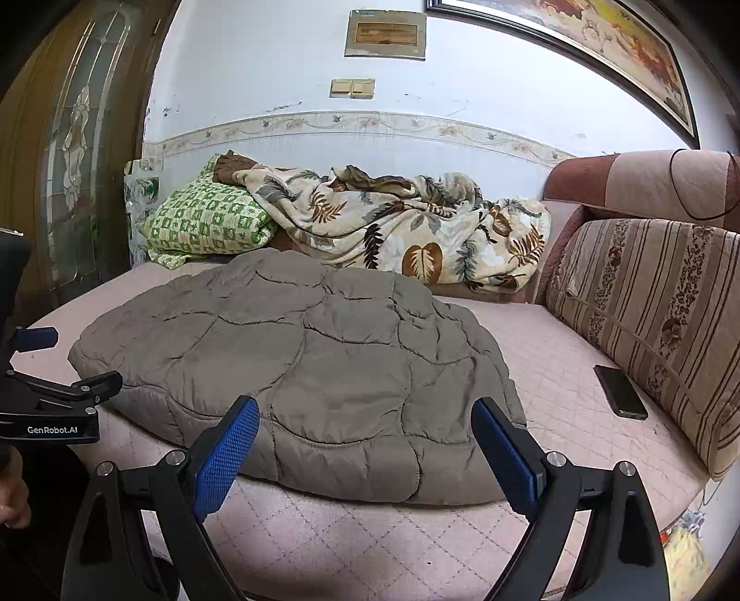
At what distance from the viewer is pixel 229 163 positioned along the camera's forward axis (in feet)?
2.723

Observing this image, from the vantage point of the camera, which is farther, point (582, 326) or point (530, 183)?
point (530, 183)

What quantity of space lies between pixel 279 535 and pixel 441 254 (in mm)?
707

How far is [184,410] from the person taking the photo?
0.600ft

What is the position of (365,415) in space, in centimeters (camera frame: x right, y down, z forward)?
(-0.1, 7.0, 19.8)

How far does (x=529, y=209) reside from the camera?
2.536ft

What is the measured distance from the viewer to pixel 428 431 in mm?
194

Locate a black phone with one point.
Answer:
(619, 391)

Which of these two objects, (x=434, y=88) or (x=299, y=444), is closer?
(x=299, y=444)

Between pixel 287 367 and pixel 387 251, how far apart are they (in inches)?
23.58

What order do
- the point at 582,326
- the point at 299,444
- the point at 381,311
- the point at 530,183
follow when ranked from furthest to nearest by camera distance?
the point at 530,183 > the point at 582,326 > the point at 381,311 > the point at 299,444

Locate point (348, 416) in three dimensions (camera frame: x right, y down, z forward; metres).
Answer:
(-0.012, 0.069, 0.194)

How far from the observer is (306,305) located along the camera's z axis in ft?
0.944

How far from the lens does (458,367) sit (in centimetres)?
26.0

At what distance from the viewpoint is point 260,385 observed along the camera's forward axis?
7.77 inches

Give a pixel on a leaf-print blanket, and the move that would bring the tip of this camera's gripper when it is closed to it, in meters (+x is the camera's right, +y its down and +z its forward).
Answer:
(397, 226), offset (0.086, -0.295, 0.635)

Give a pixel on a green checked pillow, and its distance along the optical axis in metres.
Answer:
(207, 222), 0.708 metres

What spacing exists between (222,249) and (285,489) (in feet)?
2.451

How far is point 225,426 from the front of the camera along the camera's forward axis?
3.33 inches

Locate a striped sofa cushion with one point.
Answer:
(647,314)

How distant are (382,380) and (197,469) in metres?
0.173
